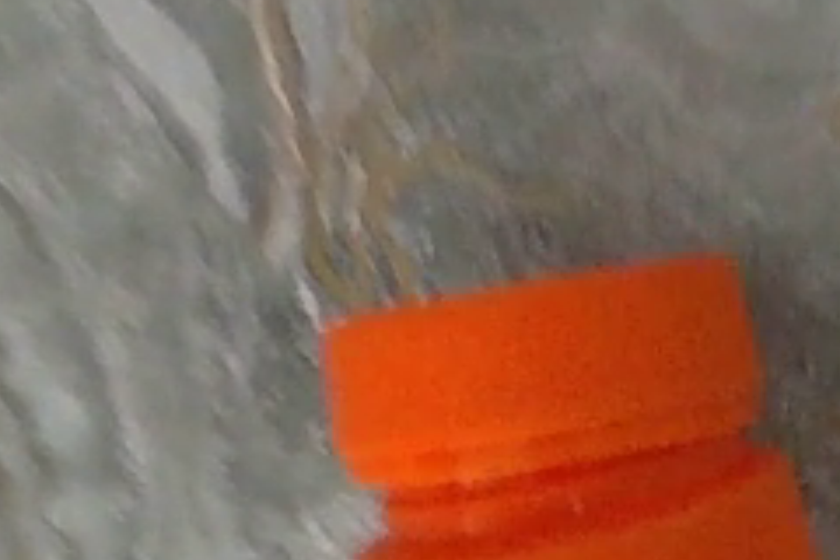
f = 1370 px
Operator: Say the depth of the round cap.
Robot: 144 mm
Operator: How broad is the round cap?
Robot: 19 mm
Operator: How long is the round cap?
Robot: 48 mm
